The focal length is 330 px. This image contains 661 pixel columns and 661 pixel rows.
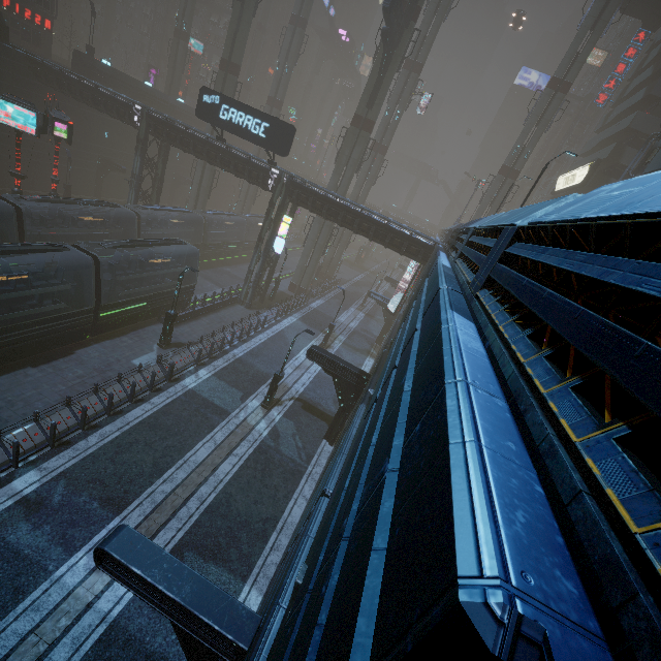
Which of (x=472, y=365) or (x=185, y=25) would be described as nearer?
(x=472, y=365)

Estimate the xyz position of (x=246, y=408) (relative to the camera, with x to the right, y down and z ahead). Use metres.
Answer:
(-4.82, 4.46, 18.91)

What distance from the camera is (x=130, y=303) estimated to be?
66.0ft

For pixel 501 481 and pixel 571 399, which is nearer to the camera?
pixel 501 481

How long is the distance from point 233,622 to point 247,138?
25698 millimetres

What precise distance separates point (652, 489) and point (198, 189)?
44.6 meters

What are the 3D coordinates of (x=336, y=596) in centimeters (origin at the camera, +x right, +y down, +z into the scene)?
(4, 188, 233)

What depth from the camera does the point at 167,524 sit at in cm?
1206

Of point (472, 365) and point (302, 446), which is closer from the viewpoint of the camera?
point (472, 365)

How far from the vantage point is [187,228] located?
33.8m

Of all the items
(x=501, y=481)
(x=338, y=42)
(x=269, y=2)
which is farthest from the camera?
(x=338, y=42)

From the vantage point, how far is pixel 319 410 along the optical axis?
21.5 meters

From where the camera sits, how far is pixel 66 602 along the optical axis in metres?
9.24

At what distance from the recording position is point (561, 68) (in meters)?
34.6

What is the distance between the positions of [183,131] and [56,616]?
2997cm

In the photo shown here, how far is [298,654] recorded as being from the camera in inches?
98.7

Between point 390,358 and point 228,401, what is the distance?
12259mm

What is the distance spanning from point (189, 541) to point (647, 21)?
61.7 meters

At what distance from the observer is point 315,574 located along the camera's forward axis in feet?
12.0

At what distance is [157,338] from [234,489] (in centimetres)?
1175

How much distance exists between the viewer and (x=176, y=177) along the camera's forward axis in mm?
49812

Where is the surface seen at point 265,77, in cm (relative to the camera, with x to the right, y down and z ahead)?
(-1418, -5549, 7262)

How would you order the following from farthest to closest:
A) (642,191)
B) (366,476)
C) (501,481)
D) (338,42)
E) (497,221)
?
(338,42) > (497,221) > (366,476) > (642,191) > (501,481)
